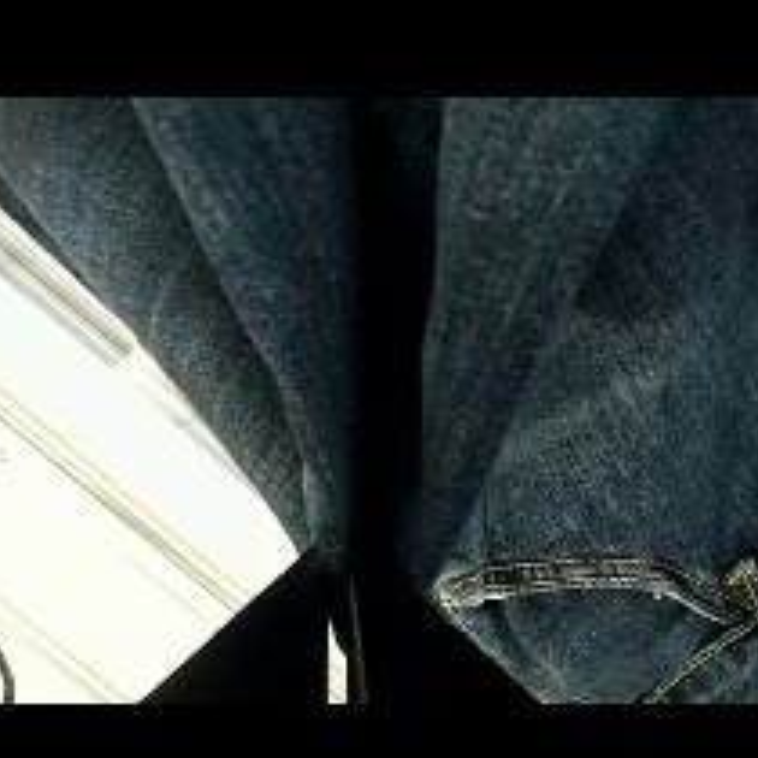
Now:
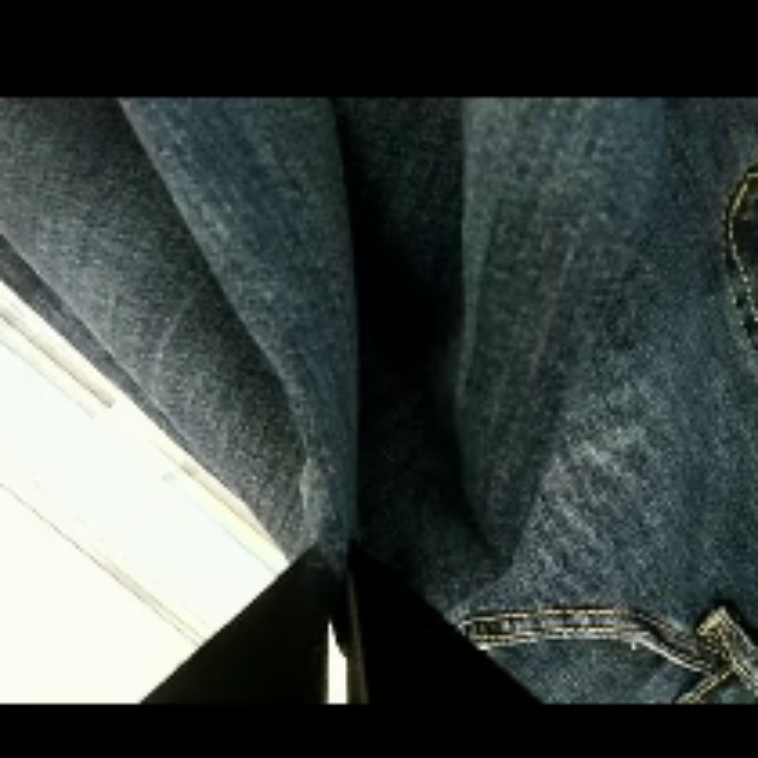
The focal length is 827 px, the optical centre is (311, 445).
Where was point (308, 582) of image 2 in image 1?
on the gripper
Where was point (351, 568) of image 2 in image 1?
on the gripper
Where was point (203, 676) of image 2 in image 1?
on the gripper
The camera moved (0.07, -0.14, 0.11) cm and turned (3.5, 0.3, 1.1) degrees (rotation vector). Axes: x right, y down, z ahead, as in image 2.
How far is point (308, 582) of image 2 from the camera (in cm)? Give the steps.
In image 1: it moves with the camera, so can't triangulate
Estimated depth ≈ 13.8 cm
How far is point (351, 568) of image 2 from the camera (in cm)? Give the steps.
In image 1: it moves with the camera, so can't triangulate
Estimated depth ≈ 14.6 cm
